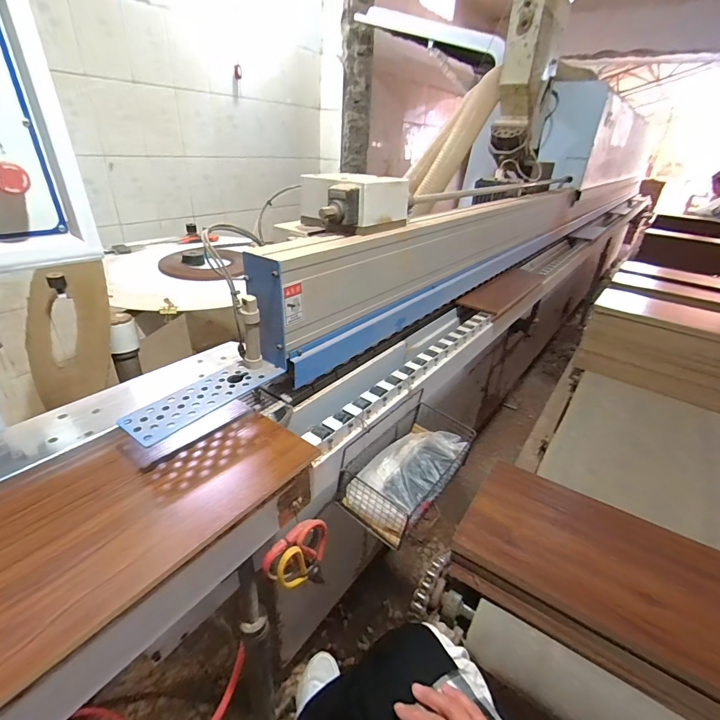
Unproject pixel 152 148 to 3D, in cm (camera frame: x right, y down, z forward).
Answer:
(-112.3, -114.4, 210.3)

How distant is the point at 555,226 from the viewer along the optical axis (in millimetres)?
2031

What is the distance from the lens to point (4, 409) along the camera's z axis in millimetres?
1858

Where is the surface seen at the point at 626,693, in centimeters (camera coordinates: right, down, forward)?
(35.7, 44.6, 52.0)

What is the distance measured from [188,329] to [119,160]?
976 millimetres

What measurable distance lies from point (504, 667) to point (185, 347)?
7.859 ft

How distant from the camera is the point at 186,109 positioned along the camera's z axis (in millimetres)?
2155

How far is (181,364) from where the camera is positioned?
0.709 meters

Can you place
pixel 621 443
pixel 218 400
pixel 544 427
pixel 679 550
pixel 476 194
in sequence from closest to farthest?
pixel 218 400
pixel 679 550
pixel 621 443
pixel 544 427
pixel 476 194

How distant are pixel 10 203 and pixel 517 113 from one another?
164.8cm

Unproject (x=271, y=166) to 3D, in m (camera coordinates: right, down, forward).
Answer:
(-0.574, -1.259, 2.534)

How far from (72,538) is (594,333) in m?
1.528

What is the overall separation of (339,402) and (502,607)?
1.589 ft

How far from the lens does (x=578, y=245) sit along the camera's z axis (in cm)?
232.7

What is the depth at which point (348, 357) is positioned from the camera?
0.771 m

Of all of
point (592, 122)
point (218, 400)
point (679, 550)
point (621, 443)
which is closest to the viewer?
point (218, 400)

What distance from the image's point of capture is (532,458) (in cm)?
105.0

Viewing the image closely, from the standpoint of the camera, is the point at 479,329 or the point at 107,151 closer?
the point at 479,329

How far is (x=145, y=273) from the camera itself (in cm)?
122.9

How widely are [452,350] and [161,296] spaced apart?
85.7 centimetres

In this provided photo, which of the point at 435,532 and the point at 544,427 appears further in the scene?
the point at 435,532

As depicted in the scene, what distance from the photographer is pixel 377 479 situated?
2.334ft

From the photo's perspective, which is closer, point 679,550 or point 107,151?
point 679,550
